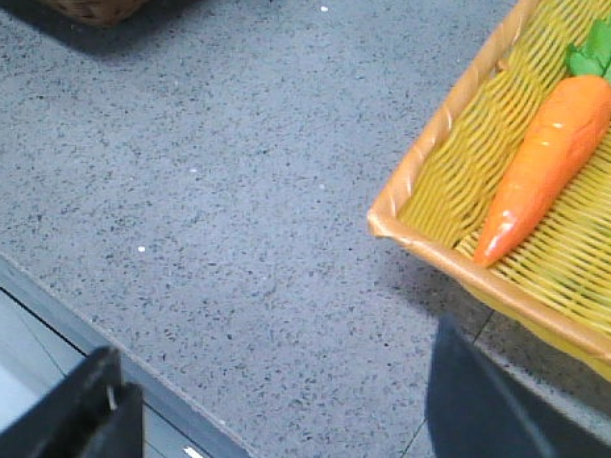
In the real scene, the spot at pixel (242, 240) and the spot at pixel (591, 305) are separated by 18.7 cm, point to point.
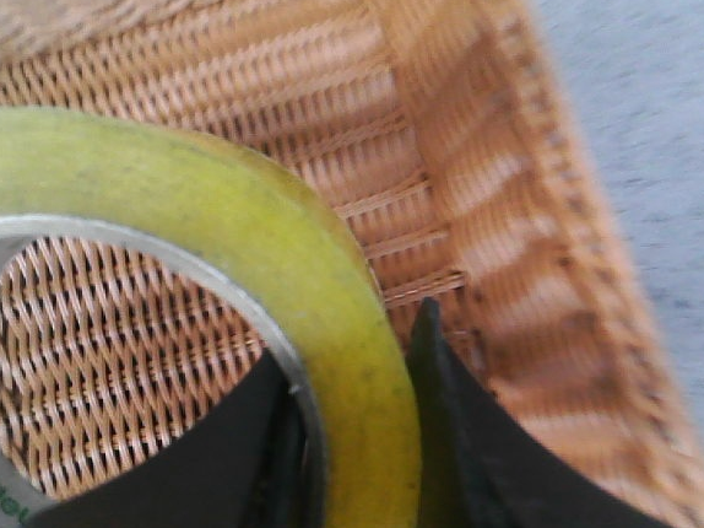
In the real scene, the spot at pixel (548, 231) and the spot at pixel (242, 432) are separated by 12.3 cm, point to point.
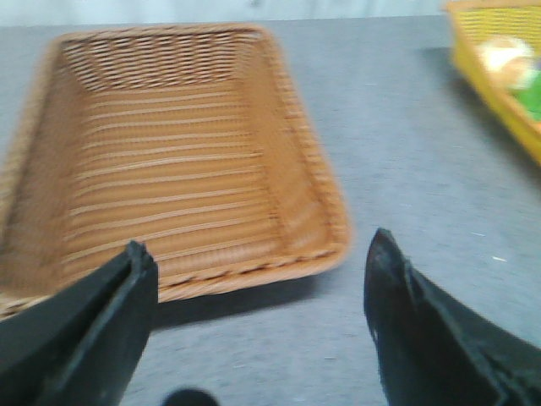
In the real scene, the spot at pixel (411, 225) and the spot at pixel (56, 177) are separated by 31.7 cm, point to point.
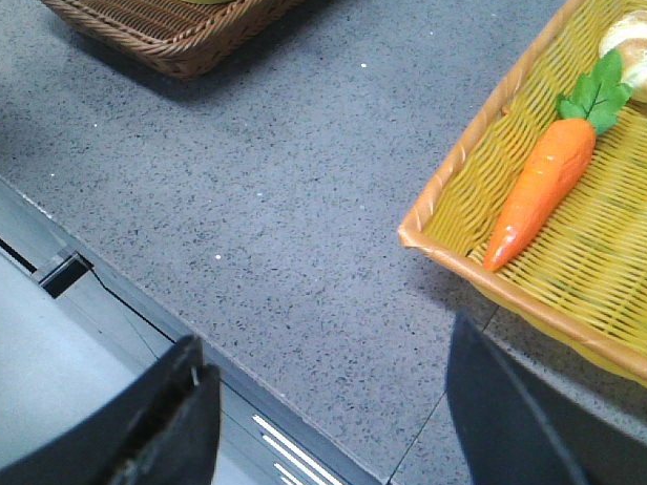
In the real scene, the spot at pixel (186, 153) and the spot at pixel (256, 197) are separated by 7.8 cm, point to point.
